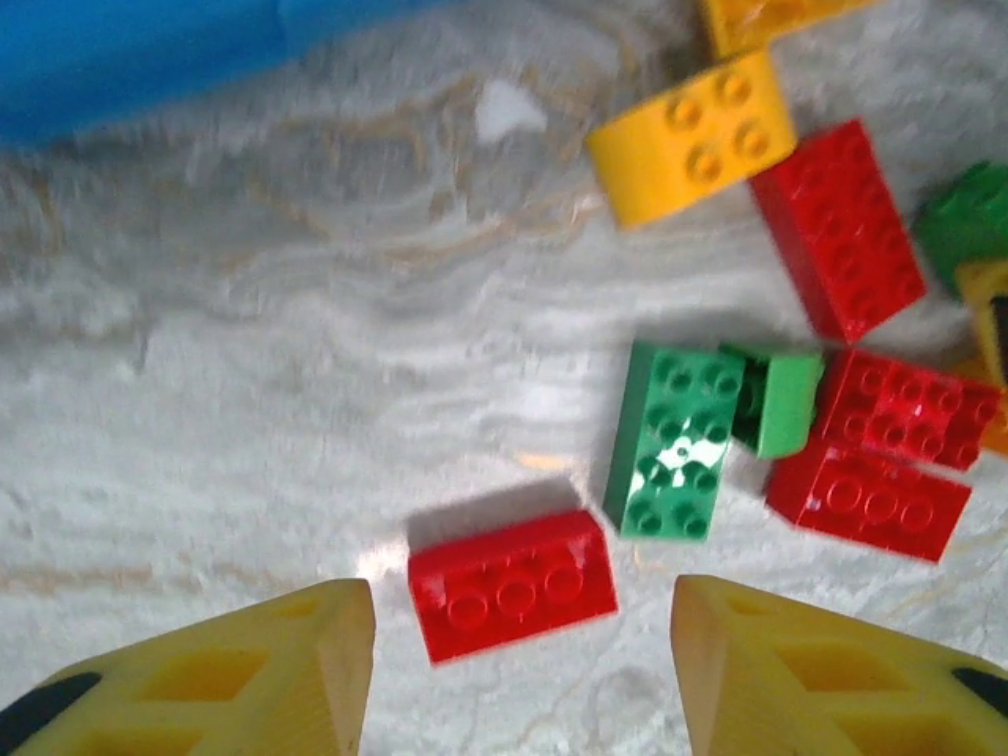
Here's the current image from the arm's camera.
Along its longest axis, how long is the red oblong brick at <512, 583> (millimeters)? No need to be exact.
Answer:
63
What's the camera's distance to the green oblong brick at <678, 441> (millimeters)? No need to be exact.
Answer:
198
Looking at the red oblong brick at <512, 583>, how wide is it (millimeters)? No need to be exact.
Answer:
36
